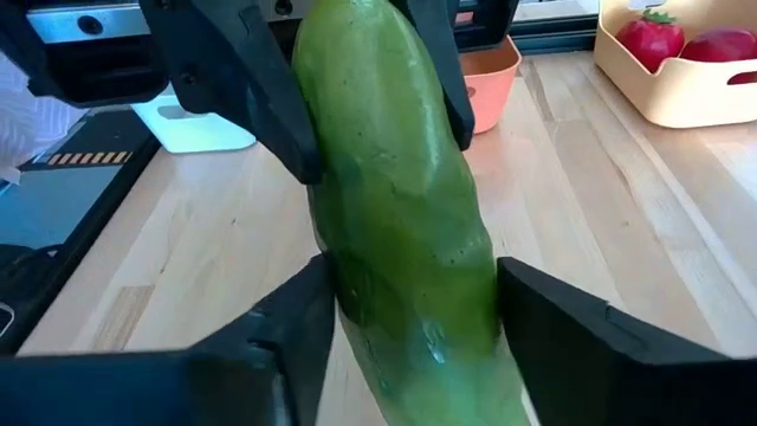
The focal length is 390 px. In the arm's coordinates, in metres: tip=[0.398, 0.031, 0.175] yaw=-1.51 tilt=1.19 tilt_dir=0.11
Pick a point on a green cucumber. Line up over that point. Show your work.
Green cucumber: pixel (403, 237)
Going straight down, the gripper lands at: (413, 277)
Error right in the picture ≈ -0.002 m
Error up in the picture ≈ -0.005 m (measured in the arm's xy plane; from this camera angle, the point appears above the landing spot)
Picture right, in the arm's axes = (cos(yaw), sin(yaw)) = (cos(-1.51), sin(-1.51)) = (0.061, -0.998)
Picture up, in the arm's axes = (-sin(yaw), cos(yaw)) = (0.998, 0.061)
Move = error right · picture right + error up · picture up = -0.002 · (0.061, -0.998) + (-0.005) · (0.998, 0.061) = (-0.005, 0.002) m
New position = tip + move = (0.398, 0.031) + (-0.005, 0.002) = (0.393, 0.033) m
Length of the move = √((-0.005)² + 0.002²) = 0.005 m
Lined up before moving (within 0.02 m)? 0.005 < 0.02, so yes
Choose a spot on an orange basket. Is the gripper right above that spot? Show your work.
Orange basket: pixel (684, 96)
Going straight down, the gripper lands at: (413, 277)
Error right in the picture ≈ 0.279 m
Error up in the picture ≈ 0.286 m
Picture right, in the arm's axes = (cos(yaw), sin(yaw)) = (cos(-1.51), sin(-1.51)) = (0.061, -0.998)
Picture up, in the arm's axes = (-sin(yaw), cos(yaw)) = (0.998, 0.061)
Move = error right · picture right + error up · picture up = 0.279 · (0.061, -0.998) + 0.286 · (0.998, 0.061) = (0.302, -0.261) m
New position = tip + move = (0.398, 0.031) + (0.302, -0.261) = (0.700, -0.230) m
Length of the move = √(0.302² + (-0.261)²) = 0.399 m
Lined up (within 0.02 m)? 0.399 ≥ 0.02, so no
